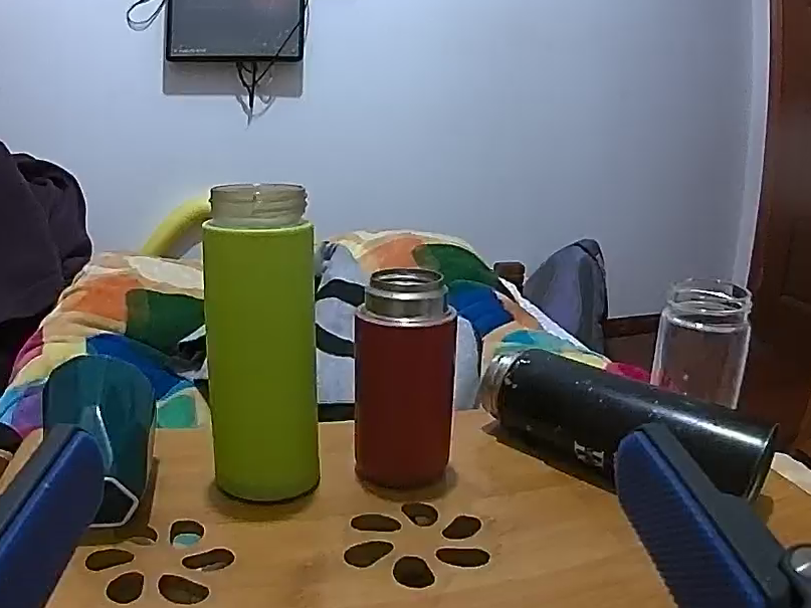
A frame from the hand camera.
How wide is the tall lime-green cup, so I know how far to open the claw?
A. 39 mm B. 61 mm C. 16 mm D. 25 mm
Answer:
B
